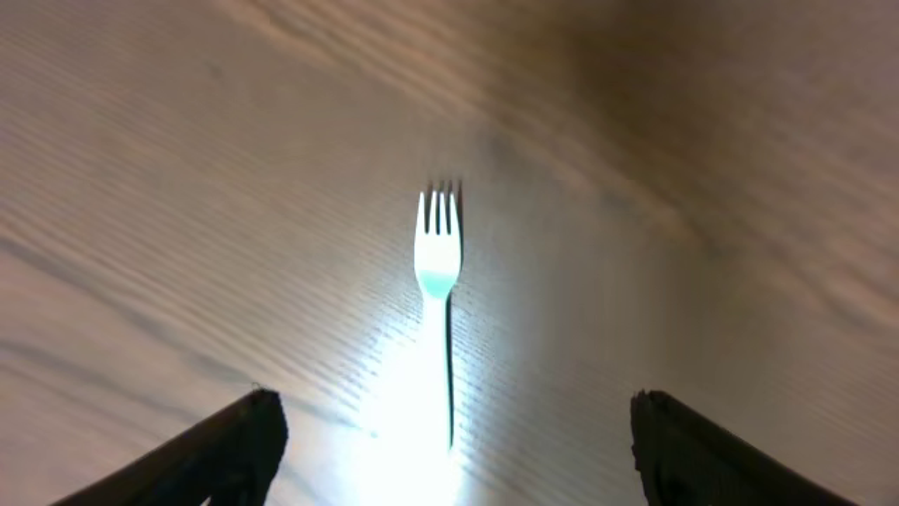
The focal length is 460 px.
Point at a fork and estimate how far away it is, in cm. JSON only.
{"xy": [438, 234], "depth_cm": 25.1}
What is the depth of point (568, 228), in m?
0.248
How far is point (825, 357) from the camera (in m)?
0.243
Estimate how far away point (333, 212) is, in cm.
26.0
